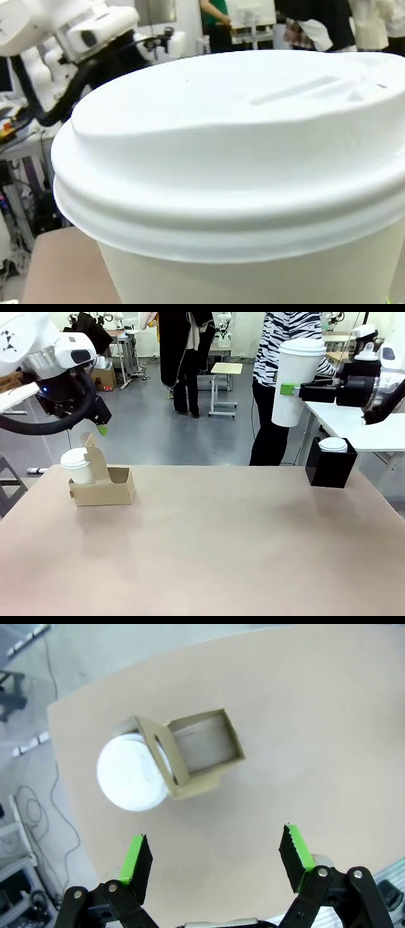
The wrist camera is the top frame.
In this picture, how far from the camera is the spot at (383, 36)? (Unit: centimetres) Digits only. 308.3
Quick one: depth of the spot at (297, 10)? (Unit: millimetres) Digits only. 2827
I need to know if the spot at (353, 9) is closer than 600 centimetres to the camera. Yes.
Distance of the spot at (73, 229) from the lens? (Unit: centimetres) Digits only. 95.3
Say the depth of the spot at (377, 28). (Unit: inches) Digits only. 119.6
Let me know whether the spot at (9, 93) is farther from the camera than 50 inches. Yes.
